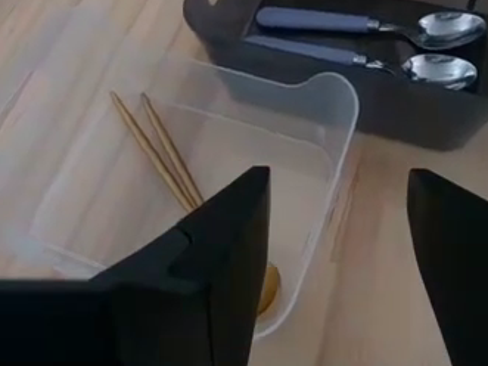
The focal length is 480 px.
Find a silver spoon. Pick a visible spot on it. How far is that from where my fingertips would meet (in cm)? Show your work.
Where the fingertips would meet: pixel (347, 195), depth ≈ 11.0 cm
Silver spoon: pixel (445, 31), depth ≈ 33.4 cm
Forward = object depth − fingertip depth = 33.4 − 11.0 = 22.4 cm
Right of the fingertips ≈ 8.9 cm
Down from the fingertips ≈ -7.5 cm
Total distance = √(forward² + right² + down²) = √(22.4² + 8.9² + (-7.5)²) = 25.2 cm
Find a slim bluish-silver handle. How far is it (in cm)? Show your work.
Pixel: (276, 18)
Opposite edges: (257, 17), (372, 23)
Size in pixels = √((372 − 257)² + (23 − 17)²) = 115 px
Actual size ≈ 8.6 cm
Distance from the camera = focal length × actual size ÷ size in pixels = 480 × 8.6 ÷ 115 = 35.9 cm
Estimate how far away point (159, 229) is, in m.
0.291
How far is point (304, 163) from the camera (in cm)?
30.9
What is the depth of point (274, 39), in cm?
35.4
